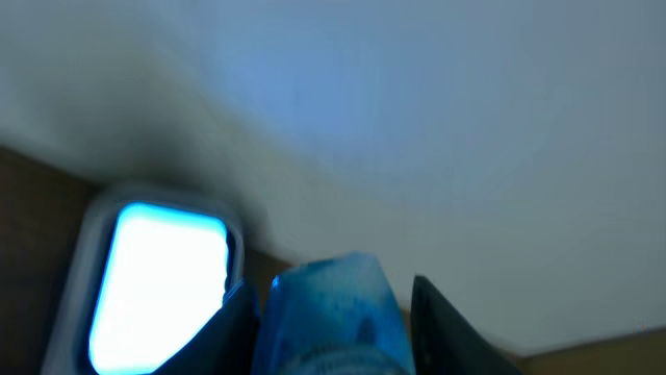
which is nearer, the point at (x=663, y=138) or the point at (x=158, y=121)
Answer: point at (x=158, y=121)
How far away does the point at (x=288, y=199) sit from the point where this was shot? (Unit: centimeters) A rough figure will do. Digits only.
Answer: 27
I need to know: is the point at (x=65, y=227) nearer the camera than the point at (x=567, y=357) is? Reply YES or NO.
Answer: YES.
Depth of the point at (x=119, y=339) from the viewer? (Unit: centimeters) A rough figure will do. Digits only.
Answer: 15
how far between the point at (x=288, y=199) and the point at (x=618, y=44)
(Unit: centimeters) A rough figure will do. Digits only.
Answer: 23
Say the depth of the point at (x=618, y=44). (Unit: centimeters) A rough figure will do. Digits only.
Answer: 19
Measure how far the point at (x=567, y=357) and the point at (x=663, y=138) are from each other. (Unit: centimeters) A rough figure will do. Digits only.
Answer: 61
